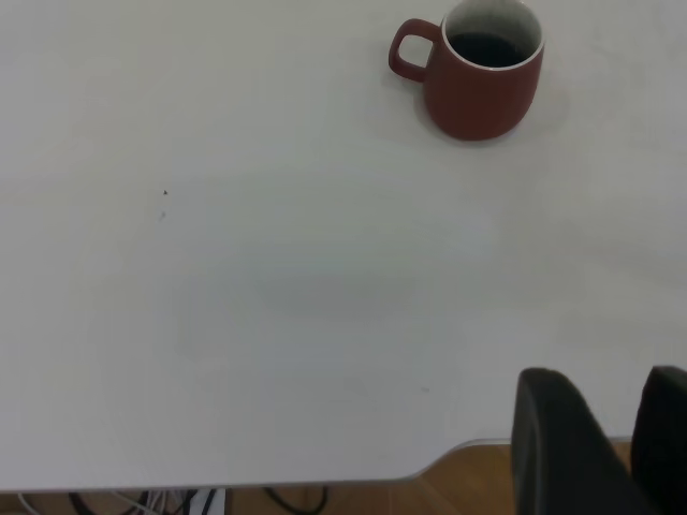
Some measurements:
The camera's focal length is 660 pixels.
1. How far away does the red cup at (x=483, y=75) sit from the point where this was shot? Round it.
20 in or so.
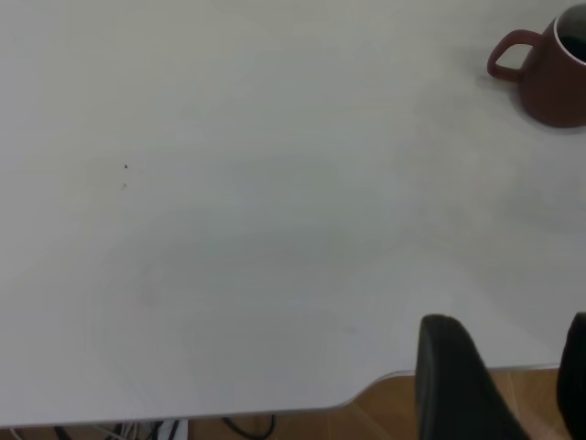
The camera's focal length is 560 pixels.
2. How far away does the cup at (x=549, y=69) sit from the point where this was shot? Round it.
20 in or so.
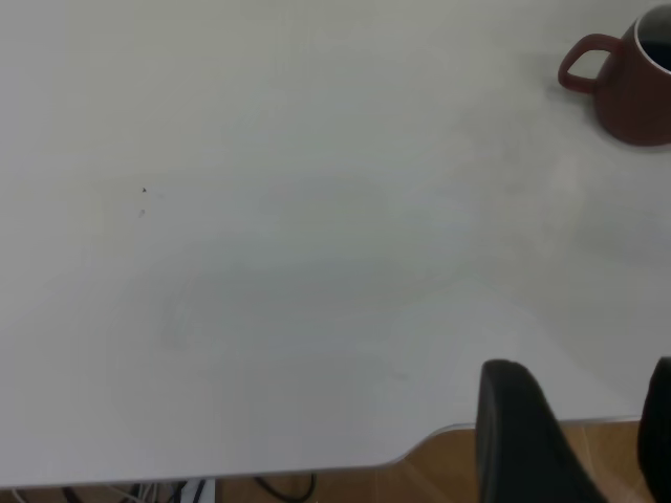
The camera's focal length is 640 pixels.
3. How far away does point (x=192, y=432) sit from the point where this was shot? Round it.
18 in or so.
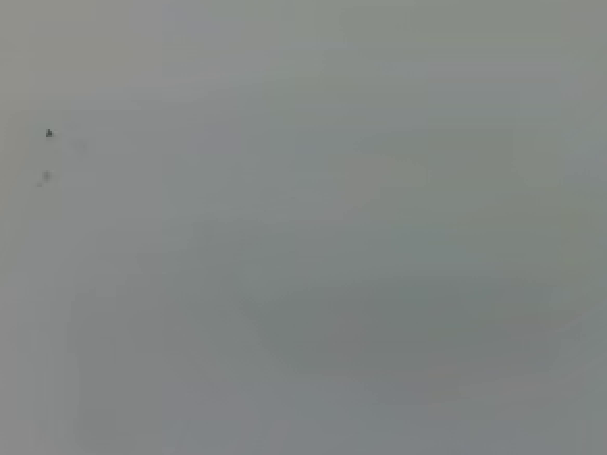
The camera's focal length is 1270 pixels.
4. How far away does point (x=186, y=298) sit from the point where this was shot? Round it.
21 in or so.
